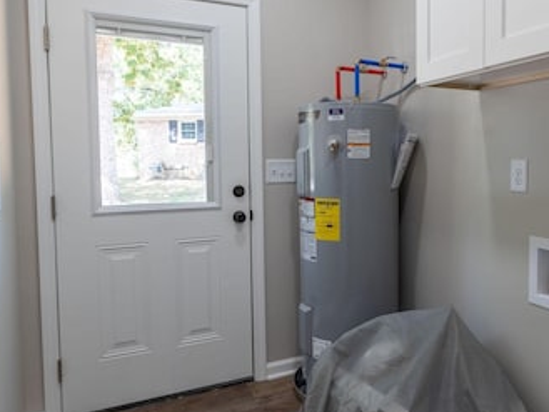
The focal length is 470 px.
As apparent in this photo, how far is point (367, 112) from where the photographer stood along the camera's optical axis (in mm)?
2154

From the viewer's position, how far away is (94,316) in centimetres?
240

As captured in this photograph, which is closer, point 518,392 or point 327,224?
point 518,392

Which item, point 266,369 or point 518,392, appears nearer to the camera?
point 518,392

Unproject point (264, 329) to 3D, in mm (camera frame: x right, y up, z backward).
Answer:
(-32, -665, -2627)

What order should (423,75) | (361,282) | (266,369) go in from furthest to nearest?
1. (266,369)
2. (361,282)
3. (423,75)

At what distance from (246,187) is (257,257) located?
384 millimetres

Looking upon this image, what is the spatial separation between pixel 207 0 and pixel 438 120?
1304 mm

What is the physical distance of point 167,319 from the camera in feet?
8.18

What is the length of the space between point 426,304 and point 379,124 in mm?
925

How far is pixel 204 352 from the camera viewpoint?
8.42ft

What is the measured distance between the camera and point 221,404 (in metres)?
2.45

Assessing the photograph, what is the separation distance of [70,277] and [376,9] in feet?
6.87

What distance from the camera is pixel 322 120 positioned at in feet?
7.20

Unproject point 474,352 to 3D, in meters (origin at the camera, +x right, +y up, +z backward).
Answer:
(0.74, -0.54, -1.65)

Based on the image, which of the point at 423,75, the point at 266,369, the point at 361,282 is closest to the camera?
the point at 423,75

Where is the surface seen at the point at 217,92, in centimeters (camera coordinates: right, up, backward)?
(-27, 59, -245)

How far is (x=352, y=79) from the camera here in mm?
2645

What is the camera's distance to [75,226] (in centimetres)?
234

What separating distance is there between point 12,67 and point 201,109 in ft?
2.61

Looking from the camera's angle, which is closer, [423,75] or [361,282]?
[423,75]

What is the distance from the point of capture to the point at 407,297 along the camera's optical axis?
243 cm

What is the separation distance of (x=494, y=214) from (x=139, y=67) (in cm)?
178
